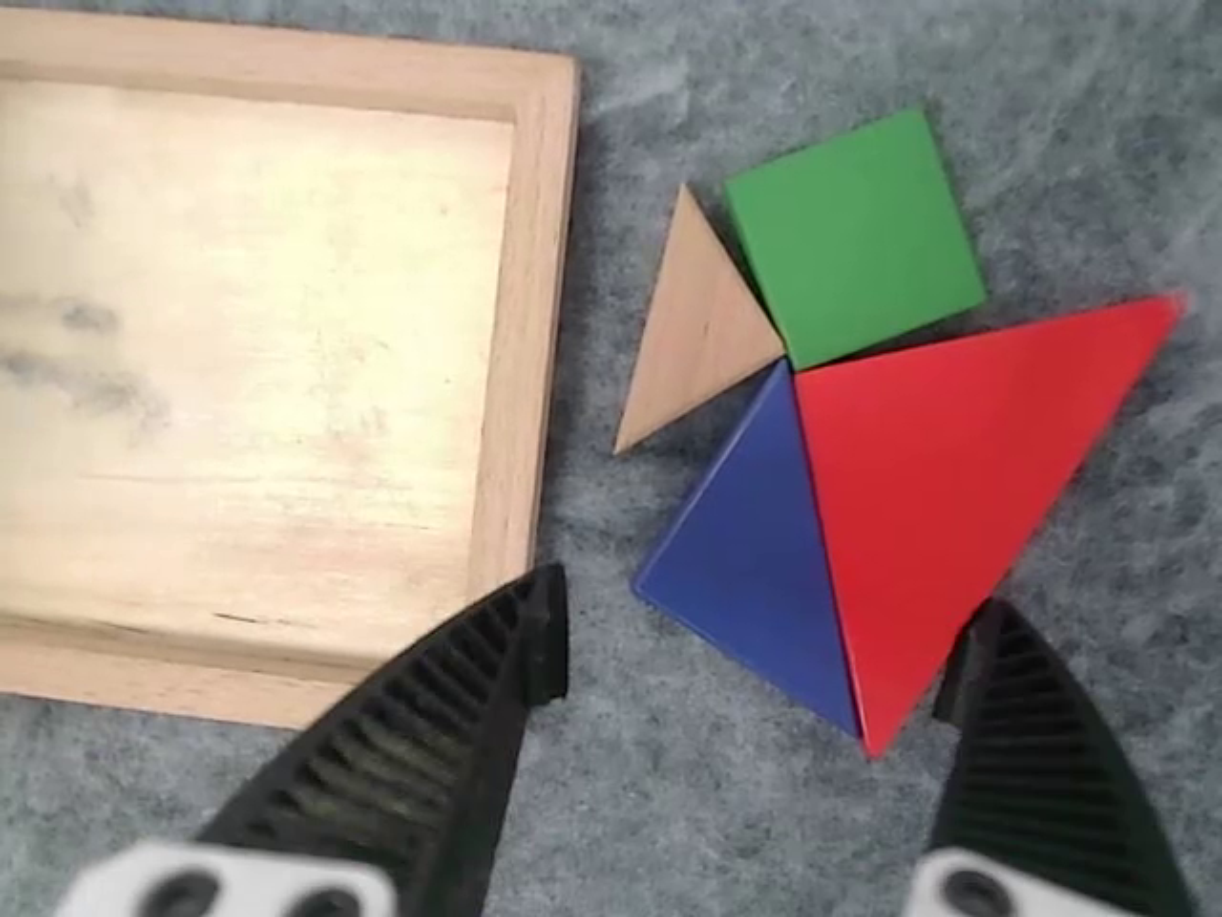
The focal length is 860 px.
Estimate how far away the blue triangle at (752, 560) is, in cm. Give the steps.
True size ≈ 3.3 cm
Edge pixels: (635, 583), (823, 547)
Size in the image = sqrt((823 - 635)^2 + (583 - 547)^2) = 191 px
Depth = focal length * true size / size in the image = 860 * 3.3 / 191 = 14.9 cm
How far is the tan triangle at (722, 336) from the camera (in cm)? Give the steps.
True size ≈ 2.4 cm
Edge pixels: (648, 318), (781, 352)
Size in the image = sqrt((781 - 648)^2 + (352 - 318)^2) = 137 px
Depth = focal length * true size / size in the image = 860 * 2.4 / 137 = 15.1 cm
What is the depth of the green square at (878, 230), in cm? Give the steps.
True size ≈ 3.5 cm
Edge pixels: (757, 277), (953, 202)
Size in the image = sqrt((953 - 757)^2 + (277 - 202)^2) = 210 px
Depth = focal length * true size / size in the image = 860 * 3.5 / 210 = 14.3 cm
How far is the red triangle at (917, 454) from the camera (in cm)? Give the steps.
True size ≈ 4.7 cm
Edge pixels: (800, 375), (1031, 532)
Size in the image = sqrt((1031 - 800)^2 + (532 - 375)^2) = 279 px
Depth = focal length * true size / size in the image = 860 * 4.7 / 279 = 14.5 cm
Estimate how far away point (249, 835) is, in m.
0.078
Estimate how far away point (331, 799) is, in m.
0.084
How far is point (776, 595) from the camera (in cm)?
14.9
